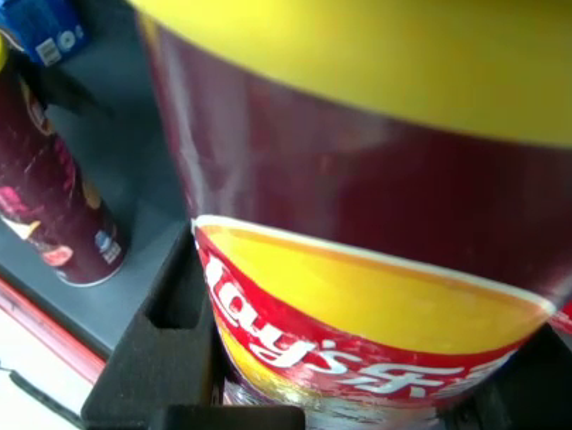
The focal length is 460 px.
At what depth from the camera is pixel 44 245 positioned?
271 millimetres

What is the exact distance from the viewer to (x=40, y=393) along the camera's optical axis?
3.729 feet

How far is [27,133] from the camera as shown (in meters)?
0.214

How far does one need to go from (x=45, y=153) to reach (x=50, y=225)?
47 millimetres

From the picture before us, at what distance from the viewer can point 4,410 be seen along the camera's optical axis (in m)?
1.128

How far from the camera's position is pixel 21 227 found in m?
0.256

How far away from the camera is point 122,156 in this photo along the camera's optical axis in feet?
1.249

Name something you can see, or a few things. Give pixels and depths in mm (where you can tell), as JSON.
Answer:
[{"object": "large can", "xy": [407, 232]}, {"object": "slim can", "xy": [9, 161], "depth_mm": 213}]

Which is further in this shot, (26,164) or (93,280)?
(93,280)

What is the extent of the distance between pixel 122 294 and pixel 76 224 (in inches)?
2.41

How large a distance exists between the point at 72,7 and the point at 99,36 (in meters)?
0.036

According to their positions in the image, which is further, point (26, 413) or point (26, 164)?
point (26, 413)

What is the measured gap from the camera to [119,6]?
1.523 feet

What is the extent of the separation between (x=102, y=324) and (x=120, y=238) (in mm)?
57

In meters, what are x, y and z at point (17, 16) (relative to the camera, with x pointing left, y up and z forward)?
(0.248, 0.184, 0.422)

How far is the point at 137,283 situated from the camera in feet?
1.011

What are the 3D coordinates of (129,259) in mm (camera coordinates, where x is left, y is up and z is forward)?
(108, -30, 319)
